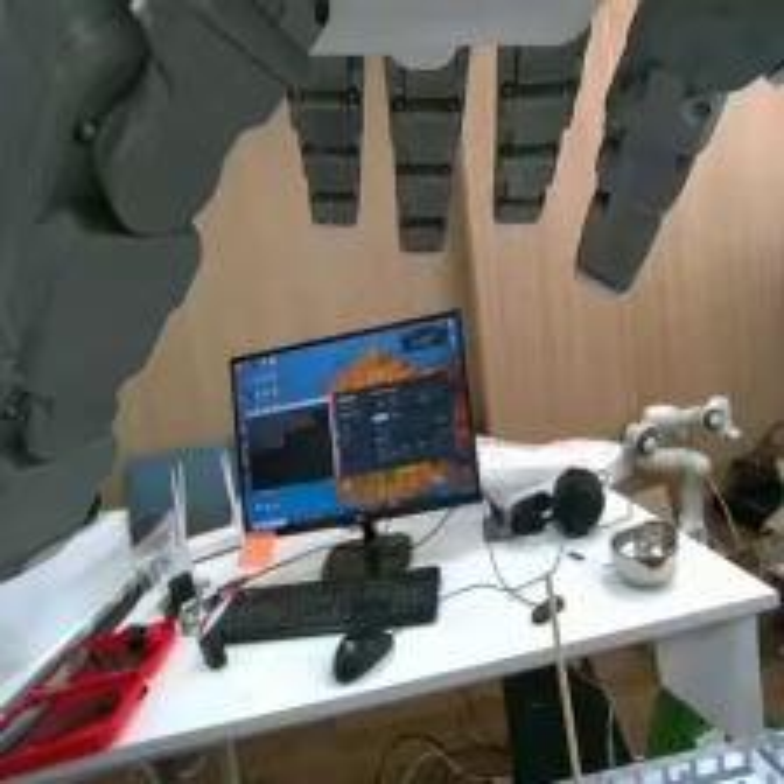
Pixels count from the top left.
**If one were laid flat on top of the other, which could completely hide the other from above, the metal bowl at pixel column 645, row 558 or the monitor?**
The monitor.

**When grasped by the same hand, would the metal bowl at pixel column 645, row 558 stick out less far from the fingers than the monitor?**
Yes.

**If I pad the canvas so the metal bowl at pixel column 645, row 558 ends up centred, which side needs the extra padding, right or left?**
Right.

